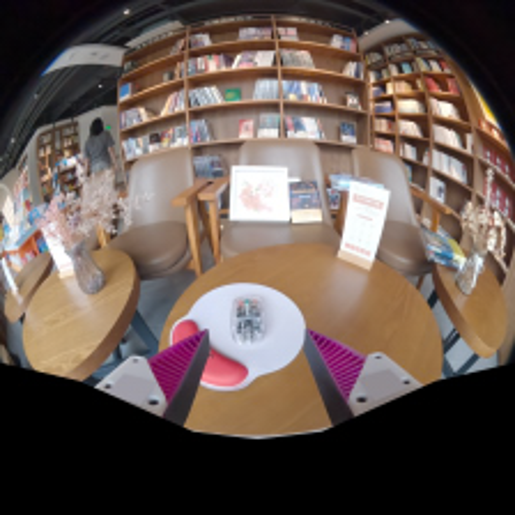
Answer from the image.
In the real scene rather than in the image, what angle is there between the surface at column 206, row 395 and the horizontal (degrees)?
0
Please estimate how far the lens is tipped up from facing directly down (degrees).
56
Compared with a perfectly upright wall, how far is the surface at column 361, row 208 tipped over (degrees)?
1
